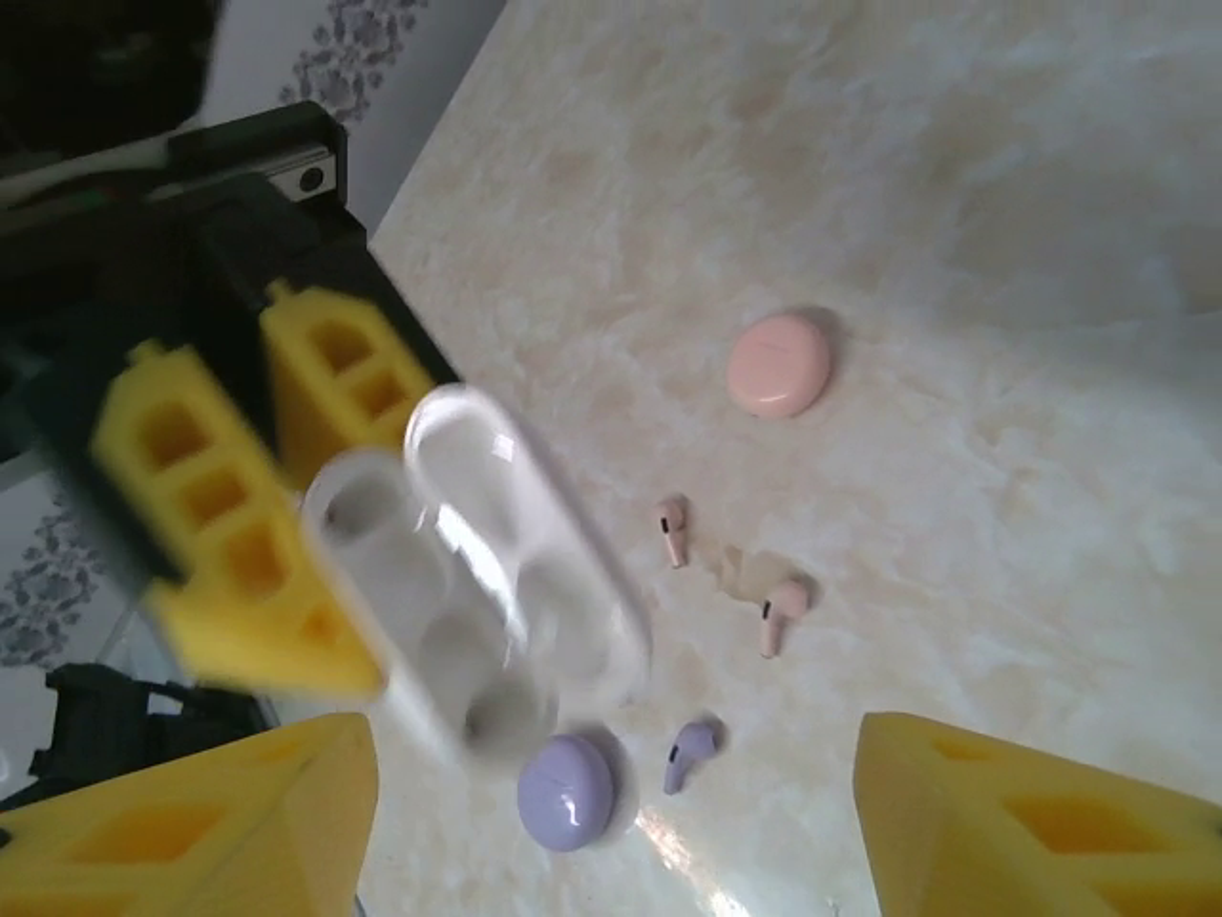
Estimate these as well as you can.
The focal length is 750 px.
Looking at the image, the pinkish earbud near x=787, y=602 is positioned relative to the purple earbud near x=694, y=746 in this vertical direction: up.
The purple earbud near x=694, y=746 reaches the round pink case near x=778, y=371 after moving, by the camera's directions, 0.040 m right, 0.158 m up and 0.023 m forward.
